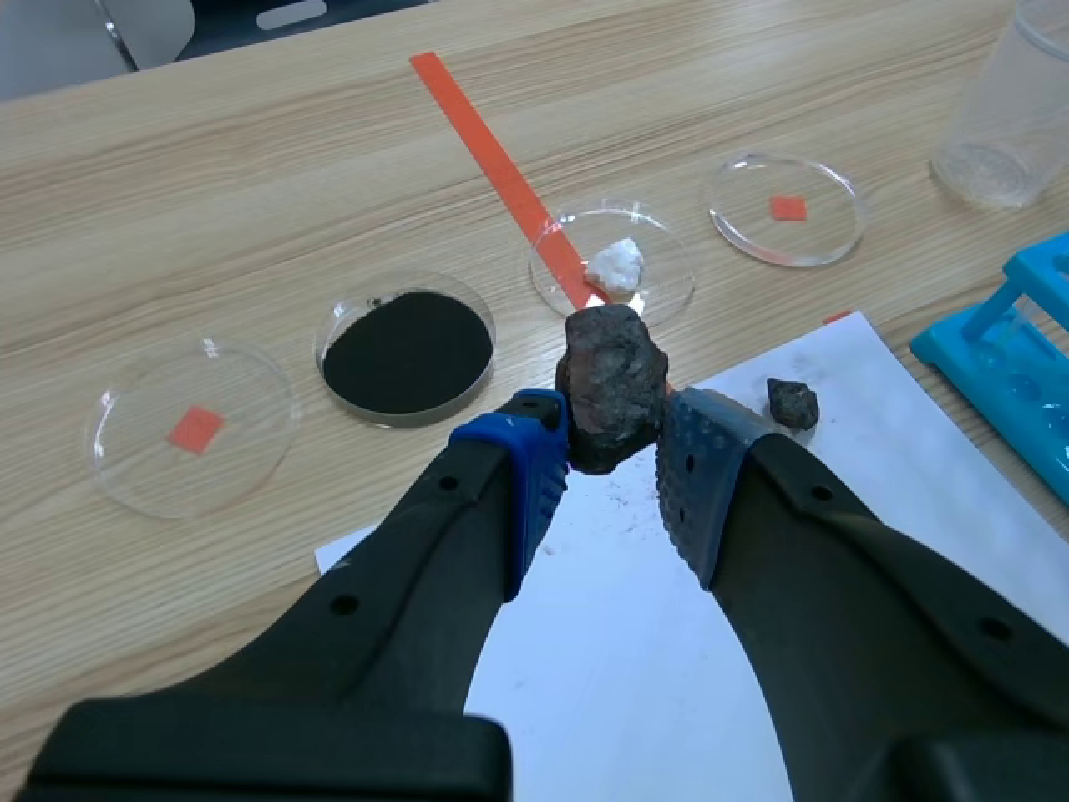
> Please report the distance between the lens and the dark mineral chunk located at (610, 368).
14.3 centimetres
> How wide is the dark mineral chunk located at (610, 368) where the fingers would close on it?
2.4 centimetres
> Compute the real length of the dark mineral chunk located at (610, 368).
3.7 centimetres
